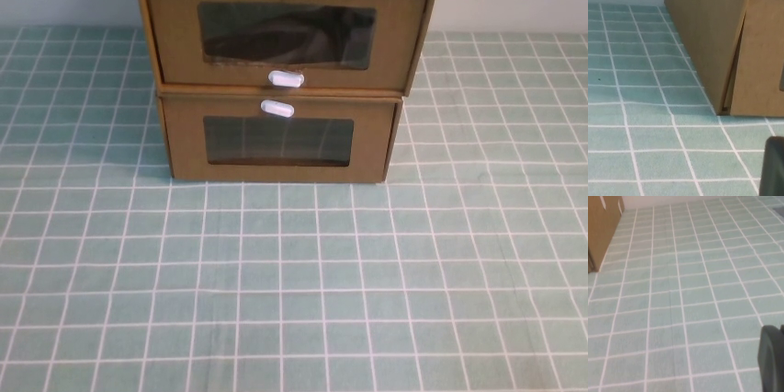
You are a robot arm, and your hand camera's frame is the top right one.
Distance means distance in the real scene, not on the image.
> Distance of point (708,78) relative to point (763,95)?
Around 6.8 cm
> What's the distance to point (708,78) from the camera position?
Around 51.9 cm
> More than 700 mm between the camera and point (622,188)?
No
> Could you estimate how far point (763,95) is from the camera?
Around 47.9 cm
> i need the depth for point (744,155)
Around 43.9 cm
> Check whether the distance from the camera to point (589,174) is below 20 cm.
No
